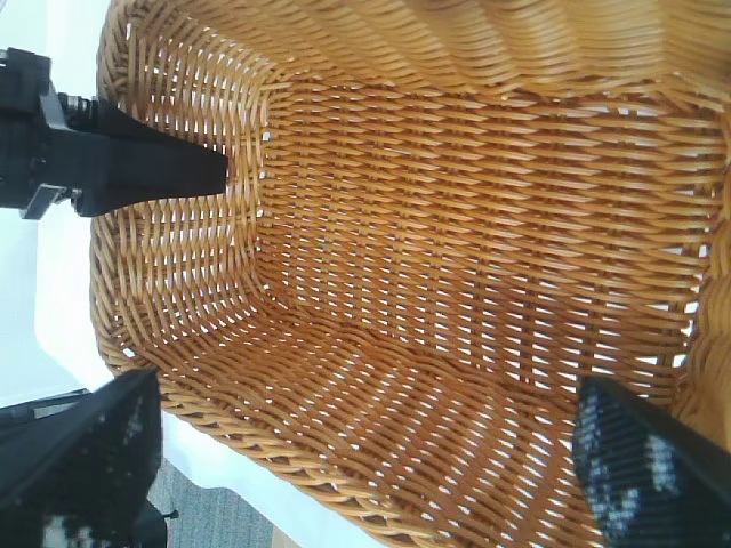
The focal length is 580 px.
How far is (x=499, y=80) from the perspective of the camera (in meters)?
0.26

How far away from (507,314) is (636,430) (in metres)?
0.19

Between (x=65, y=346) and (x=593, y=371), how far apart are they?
1.946ft

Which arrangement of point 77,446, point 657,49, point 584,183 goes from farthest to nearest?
point 584,183 → point 657,49 → point 77,446

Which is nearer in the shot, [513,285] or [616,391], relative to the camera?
[616,391]

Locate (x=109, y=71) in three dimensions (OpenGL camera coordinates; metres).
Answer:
(-0.114, 0.085, -0.257)

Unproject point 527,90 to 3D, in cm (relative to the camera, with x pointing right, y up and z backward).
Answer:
(7.2, 7.9, -26.5)

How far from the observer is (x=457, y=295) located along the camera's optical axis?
0.981 feet

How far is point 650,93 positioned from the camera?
23.2cm

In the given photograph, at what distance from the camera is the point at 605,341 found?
10.10 inches

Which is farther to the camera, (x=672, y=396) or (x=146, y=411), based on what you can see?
(x=672, y=396)

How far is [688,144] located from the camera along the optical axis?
23.4cm

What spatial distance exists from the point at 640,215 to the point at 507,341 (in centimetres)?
8.4

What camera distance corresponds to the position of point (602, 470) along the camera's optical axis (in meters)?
0.11

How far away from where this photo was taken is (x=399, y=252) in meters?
0.32

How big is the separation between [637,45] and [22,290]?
73.2cm

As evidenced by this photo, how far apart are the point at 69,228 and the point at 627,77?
583 millimetres

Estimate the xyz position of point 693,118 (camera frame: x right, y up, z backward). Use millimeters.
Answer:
(129, 58, -230)

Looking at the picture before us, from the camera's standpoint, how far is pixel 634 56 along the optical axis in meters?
0.21

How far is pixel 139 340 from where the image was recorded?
303 millimetres

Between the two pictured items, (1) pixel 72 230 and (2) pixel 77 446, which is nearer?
(2) pixel 77 446

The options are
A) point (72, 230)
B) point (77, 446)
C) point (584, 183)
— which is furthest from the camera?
point (72, 230)

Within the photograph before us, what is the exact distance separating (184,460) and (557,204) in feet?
1.32
